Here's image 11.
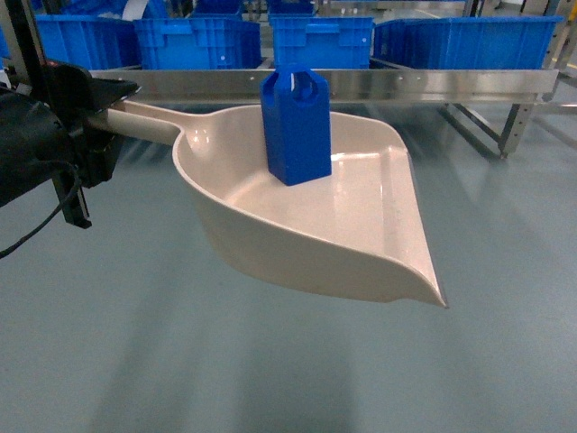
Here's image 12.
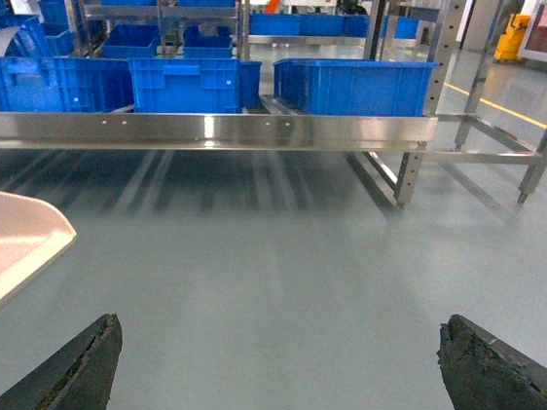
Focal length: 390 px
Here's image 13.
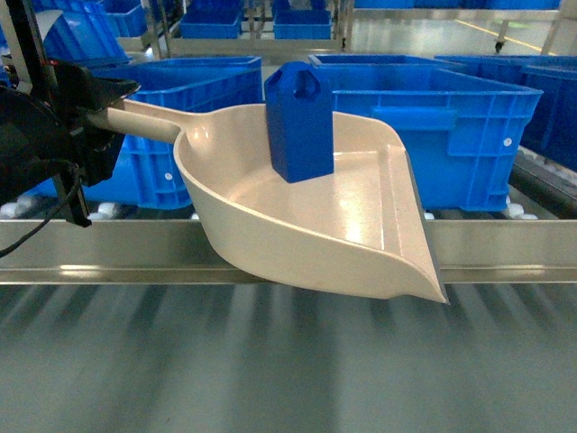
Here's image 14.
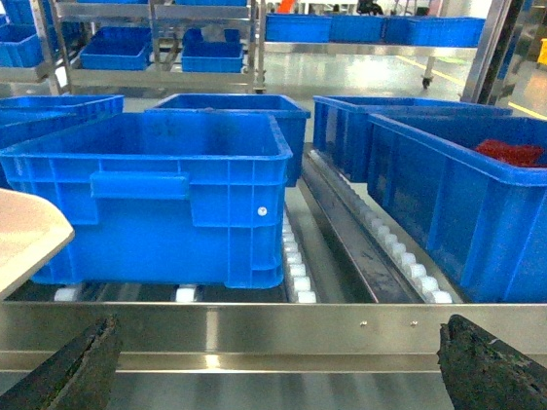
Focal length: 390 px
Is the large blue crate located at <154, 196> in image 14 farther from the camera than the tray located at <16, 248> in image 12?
Yes.
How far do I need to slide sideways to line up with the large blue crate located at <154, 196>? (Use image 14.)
106 mm to the left.
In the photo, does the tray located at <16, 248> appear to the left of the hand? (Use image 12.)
Yes.
